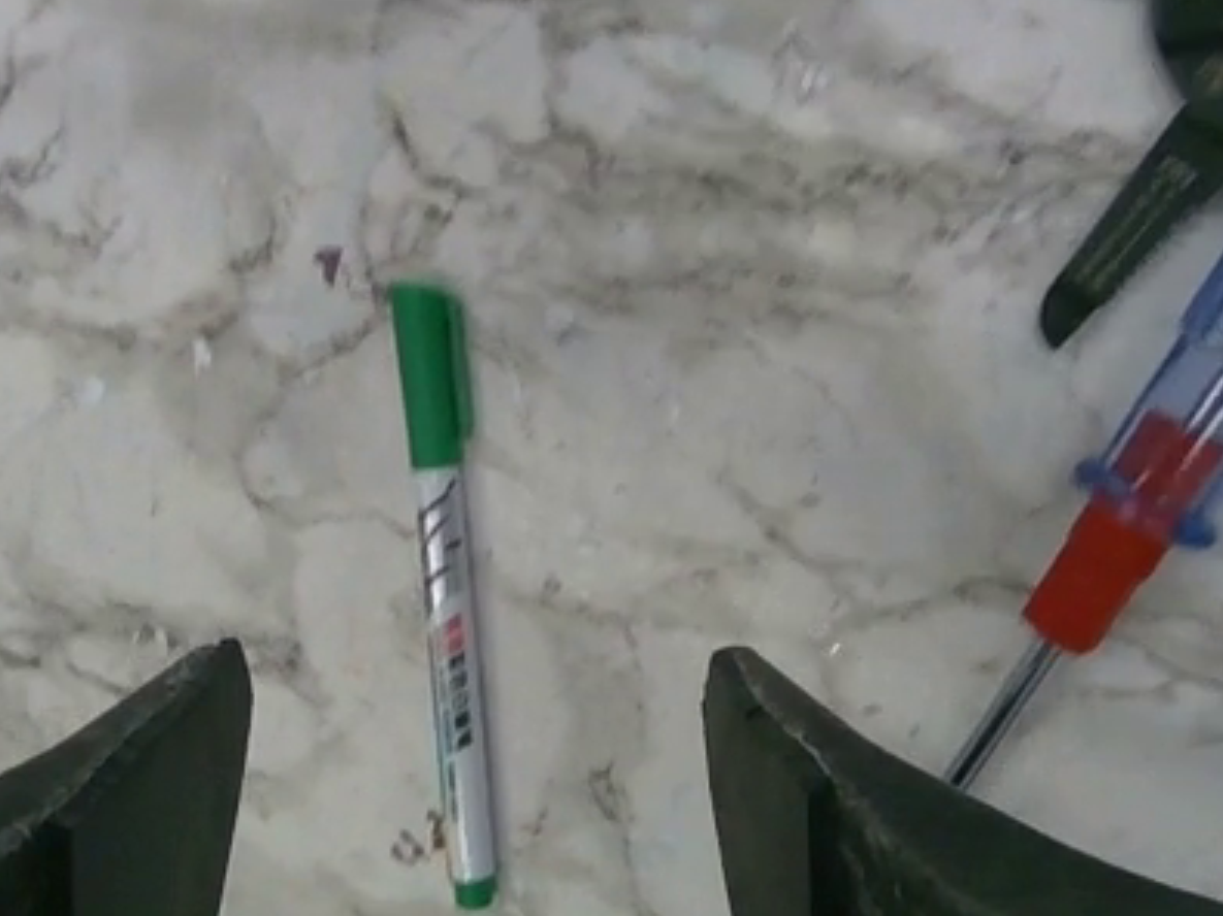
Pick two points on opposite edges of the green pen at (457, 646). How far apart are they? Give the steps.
True size ≈ 14.0 cm
Endpoints: (424, 283), (481, 909)
Apparent size = √((481 - 424)² + (909 - 283)²) = 629 px
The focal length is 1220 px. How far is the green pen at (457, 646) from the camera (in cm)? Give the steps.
Distance from the camera = focal length · true size / apparent size = 1220 · 14.0 / 629 = 27.2 cm
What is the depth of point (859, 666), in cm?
23.5
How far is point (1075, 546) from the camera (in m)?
0.199
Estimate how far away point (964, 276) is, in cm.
21.8
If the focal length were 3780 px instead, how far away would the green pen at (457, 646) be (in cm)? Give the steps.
Distance from the camera = focal length · true size / apparent size = 3780 · 14.0 / 629 = 84.1 cm
